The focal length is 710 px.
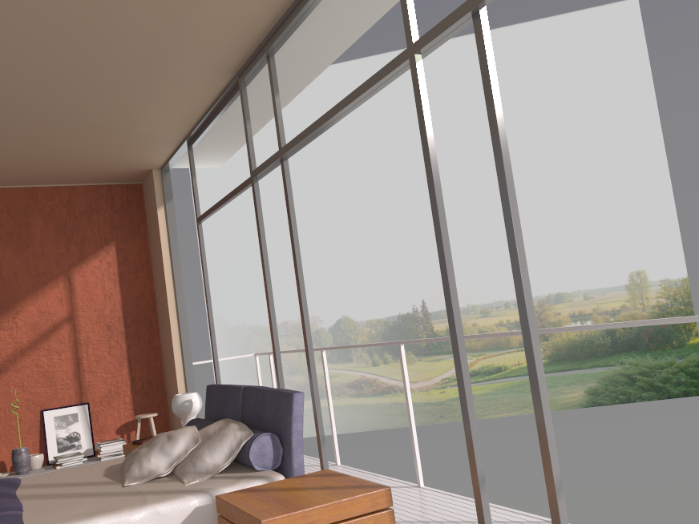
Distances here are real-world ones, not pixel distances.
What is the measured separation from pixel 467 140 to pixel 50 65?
20191 millimetres

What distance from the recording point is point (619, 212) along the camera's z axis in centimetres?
2249

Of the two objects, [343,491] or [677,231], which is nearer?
[343,491]

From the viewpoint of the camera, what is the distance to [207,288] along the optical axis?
6.56m

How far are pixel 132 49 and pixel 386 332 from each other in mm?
19953

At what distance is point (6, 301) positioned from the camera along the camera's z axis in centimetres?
724

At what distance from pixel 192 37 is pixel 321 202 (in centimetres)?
2028

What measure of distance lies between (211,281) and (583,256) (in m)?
12.8

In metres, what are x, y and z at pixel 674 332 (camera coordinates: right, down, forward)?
(10.05, 2.17, 21.93)

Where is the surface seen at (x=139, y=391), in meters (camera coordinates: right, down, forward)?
(-2.27, 1.40, 7.68)

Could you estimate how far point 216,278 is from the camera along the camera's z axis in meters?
25.5

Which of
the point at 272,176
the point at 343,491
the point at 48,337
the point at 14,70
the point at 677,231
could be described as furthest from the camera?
the point at 272,176

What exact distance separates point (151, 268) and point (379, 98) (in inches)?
701

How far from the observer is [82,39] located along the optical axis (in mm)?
4290

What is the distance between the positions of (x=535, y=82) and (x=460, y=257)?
6243mm

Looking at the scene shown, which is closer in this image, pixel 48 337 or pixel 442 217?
pixel 442 217

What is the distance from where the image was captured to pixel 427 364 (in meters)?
23.6

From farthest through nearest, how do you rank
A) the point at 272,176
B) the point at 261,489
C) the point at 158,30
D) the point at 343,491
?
the point at 272,176 → the point at 158,30 → the point at 261,489 → the point at 343,491

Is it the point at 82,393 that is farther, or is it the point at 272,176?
the point at 272,176

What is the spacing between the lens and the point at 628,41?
22738 mm

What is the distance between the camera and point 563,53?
76.0 ft

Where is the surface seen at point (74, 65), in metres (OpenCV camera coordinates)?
(-1.79, -1.28, 4.64)

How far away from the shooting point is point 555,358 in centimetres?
2268
